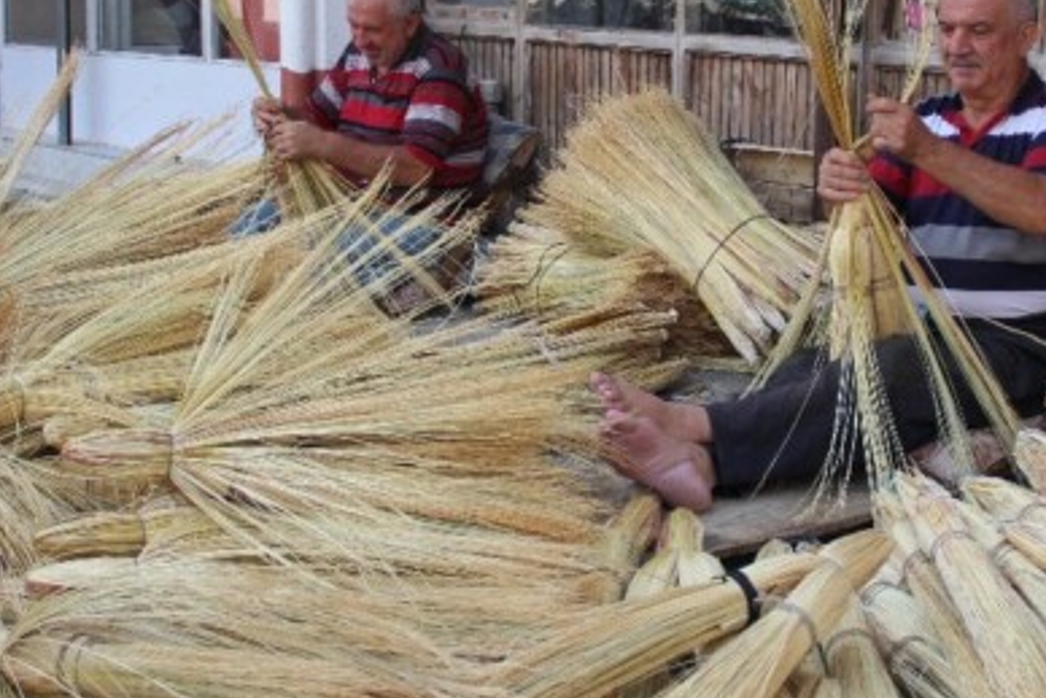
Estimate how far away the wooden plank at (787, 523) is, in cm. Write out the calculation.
Endpoints: (704, 533), (872, 505)
Actual size ≈ 30.3 cm
Apparent size = √((872 - 704)² + (533 - 505)²) = 170 px
Focal length ≈ 1830 px
Depth = focal length · actual size / apparent size = 1830 · 30.3 / 170 = 326.2 cm
